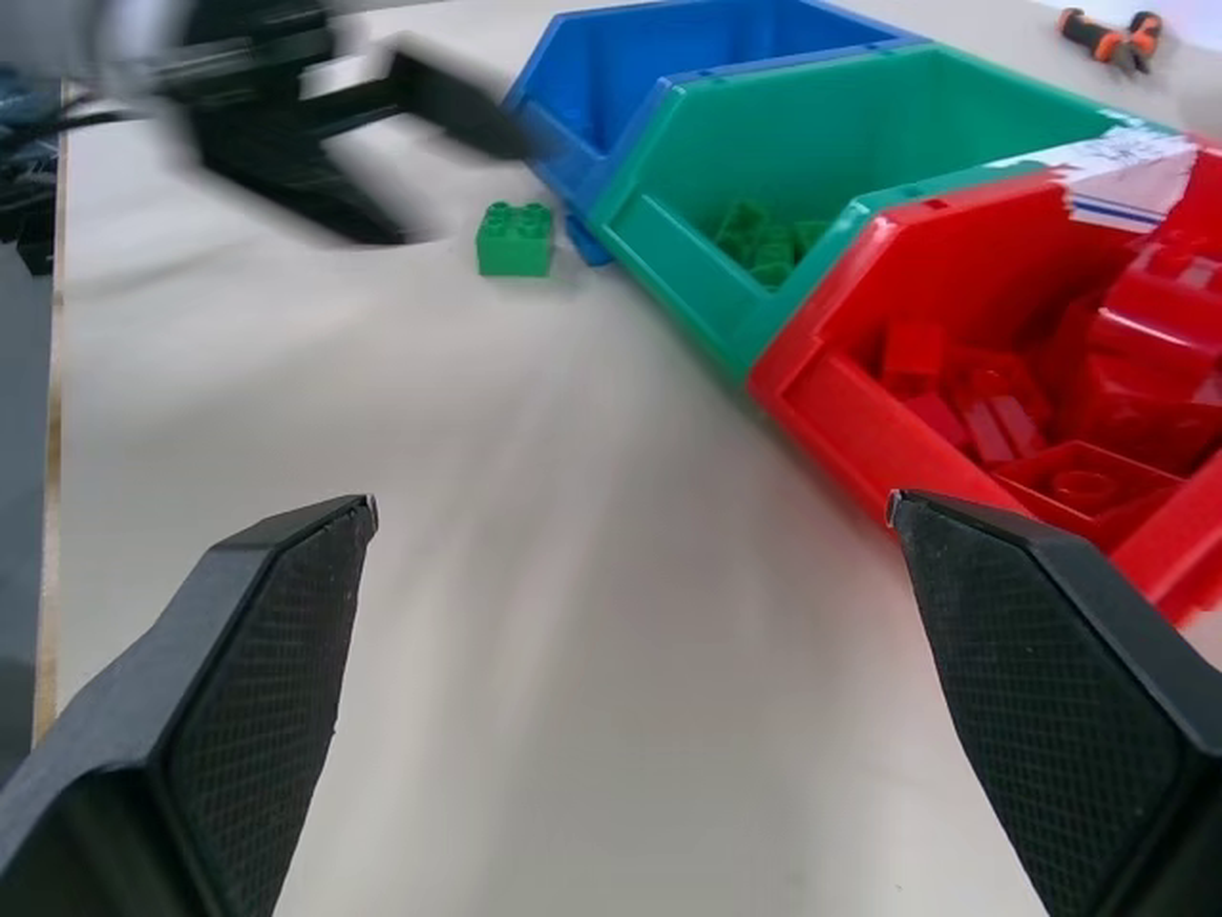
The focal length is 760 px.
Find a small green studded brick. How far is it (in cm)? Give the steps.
Pixel: (516, 234)
Edge pixels: (476, 239), (550, 239)
Size in pixels = 550 - 476 = 74 px
Physical size ≈ 3.3 cm
Distance = focal length * physical size / size in pixels = 760 * 3.3 / 74 = 33.9 cm
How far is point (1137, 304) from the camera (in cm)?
23.1
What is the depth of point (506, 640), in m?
0.219
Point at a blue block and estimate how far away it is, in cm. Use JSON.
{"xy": [596, 77], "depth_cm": 39.7}
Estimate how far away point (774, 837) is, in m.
0.176
